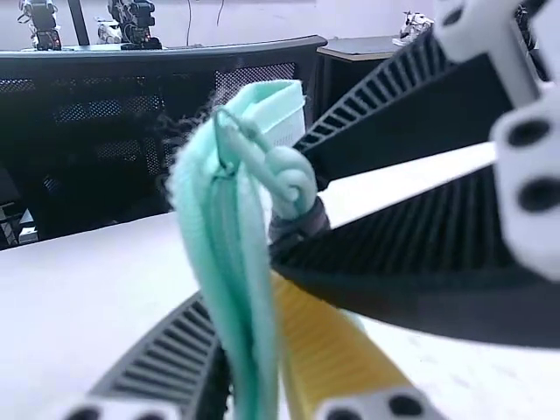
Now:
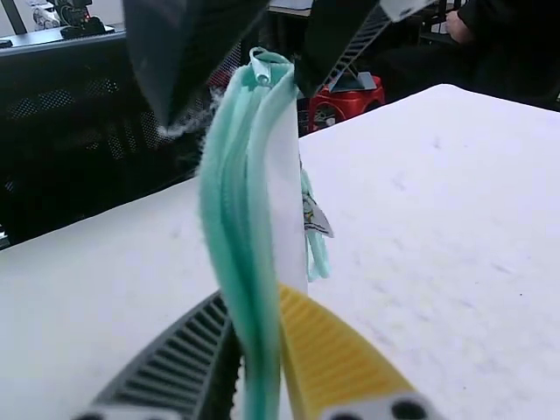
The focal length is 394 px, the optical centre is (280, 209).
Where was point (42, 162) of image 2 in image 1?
[82, 166]
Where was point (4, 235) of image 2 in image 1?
[34, 230]
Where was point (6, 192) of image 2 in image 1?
[43, 188]
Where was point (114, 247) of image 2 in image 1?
[134, 257]
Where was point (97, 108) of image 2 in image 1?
[142, 122]
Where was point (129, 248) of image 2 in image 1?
[149, 260]
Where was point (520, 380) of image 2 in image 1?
out of view
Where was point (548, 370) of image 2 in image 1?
out of view
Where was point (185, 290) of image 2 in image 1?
hidden
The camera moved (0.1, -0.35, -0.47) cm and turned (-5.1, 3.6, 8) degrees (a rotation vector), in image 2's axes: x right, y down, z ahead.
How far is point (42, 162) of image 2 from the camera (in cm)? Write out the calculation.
In image 1: (82, 166)
Lens distortion: small
Corrected for the turn = (82, 166) rotated by (5.1, -3.6, -8) degrees = (41, 159)
Shift in y = 159 - 162 = -3 px, too small to triangulate
Estimated depth: about 55.0 cm
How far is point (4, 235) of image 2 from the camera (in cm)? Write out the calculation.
In image 1: (34, 230)
Lens distortion: small
Corrected for the turn = (34, 230) rotated by (5.1, -3.6, -8) degrees = (3, 232)
Shift in y = 232 - 235 = -3 px, too small to triangulate
Estimated depth: about 62.1 cm
